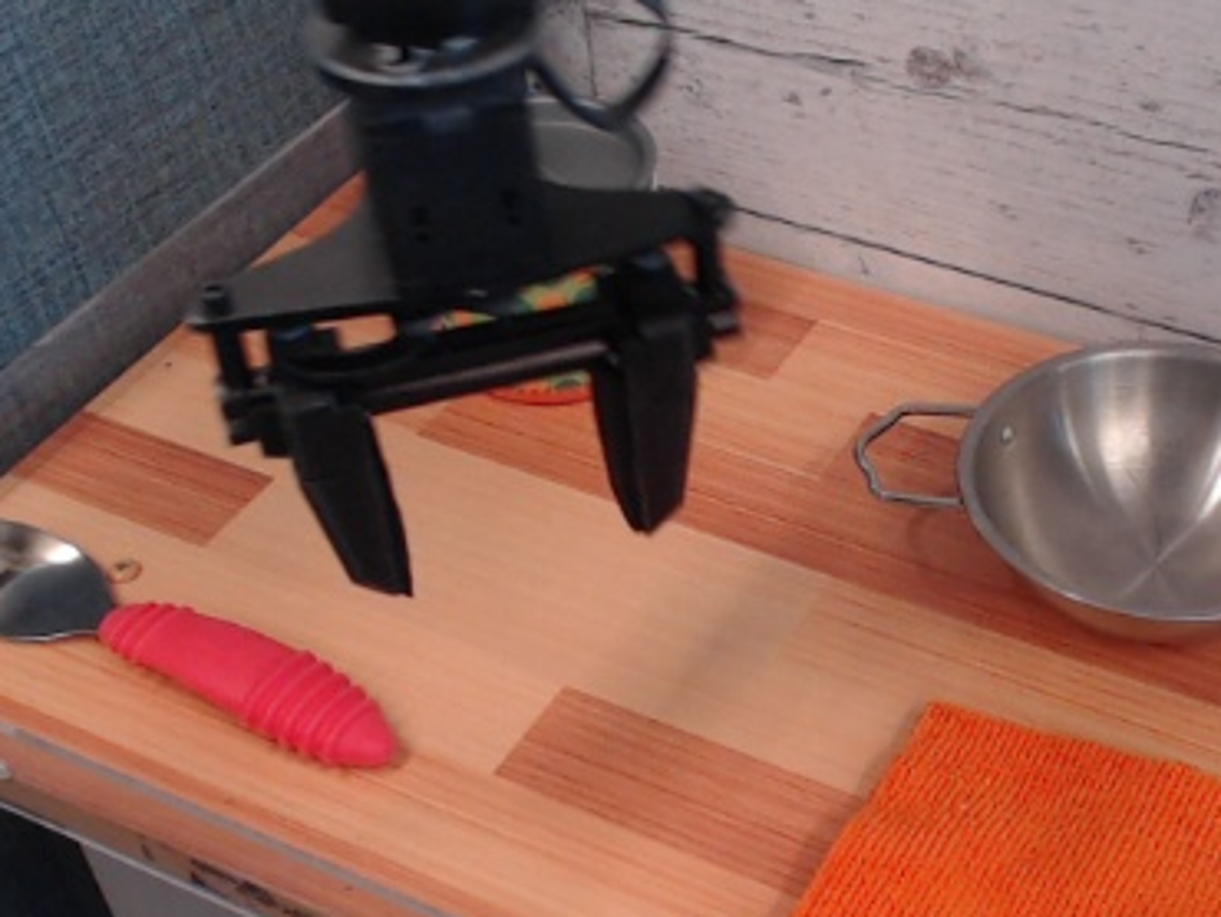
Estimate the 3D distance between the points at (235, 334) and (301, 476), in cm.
2.9
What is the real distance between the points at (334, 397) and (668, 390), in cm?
6.3
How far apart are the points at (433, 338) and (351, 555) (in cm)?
4.6
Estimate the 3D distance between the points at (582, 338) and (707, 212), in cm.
3.4
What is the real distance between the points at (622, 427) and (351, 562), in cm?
6.0
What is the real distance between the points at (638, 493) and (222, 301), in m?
0.089
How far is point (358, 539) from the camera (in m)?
0.390
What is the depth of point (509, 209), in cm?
35.9
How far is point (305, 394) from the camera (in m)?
0.367
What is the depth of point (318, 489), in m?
0.379
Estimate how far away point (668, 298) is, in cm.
38.6
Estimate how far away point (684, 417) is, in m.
0.396
